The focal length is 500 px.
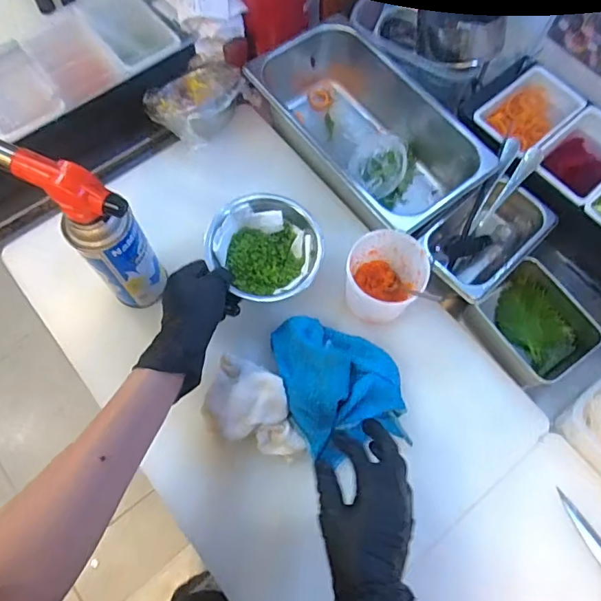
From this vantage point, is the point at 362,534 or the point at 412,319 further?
the point at 412,319

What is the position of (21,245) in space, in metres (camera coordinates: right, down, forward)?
(-0.367, -0.073, 0.663)

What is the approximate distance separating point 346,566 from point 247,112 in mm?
608

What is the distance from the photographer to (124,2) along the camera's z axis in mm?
736

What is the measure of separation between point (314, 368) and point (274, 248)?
0.549 feet

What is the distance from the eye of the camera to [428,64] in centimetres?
73.1

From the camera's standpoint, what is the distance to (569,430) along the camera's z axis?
598mm

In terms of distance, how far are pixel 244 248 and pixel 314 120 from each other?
28.8 cm

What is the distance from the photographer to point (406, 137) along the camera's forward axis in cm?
75.0

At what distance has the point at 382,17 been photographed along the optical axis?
2.563ft

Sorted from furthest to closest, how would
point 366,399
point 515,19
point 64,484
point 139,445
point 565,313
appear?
point 515,19, point 565,313, point 366,399, point 139,445, point 64,484

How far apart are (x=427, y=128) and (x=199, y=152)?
32.9cm

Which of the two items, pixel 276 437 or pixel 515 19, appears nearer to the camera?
pixel 276 437

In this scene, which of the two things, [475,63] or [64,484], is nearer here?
[64,484]

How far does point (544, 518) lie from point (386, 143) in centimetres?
52.5

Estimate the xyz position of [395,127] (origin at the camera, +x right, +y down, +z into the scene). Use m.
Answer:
(0.142, -0.260, 0.759)

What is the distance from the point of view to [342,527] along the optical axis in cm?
43.8

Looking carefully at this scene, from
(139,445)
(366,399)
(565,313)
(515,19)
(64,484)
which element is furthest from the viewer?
(515,19)

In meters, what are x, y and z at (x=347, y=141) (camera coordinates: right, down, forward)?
(0.069, -0.234, 0.740)

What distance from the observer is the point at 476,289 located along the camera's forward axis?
0.605 meters

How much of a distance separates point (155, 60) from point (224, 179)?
195mm

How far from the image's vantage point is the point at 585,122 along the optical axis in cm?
70.5

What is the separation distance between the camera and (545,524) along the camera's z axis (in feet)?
1.890
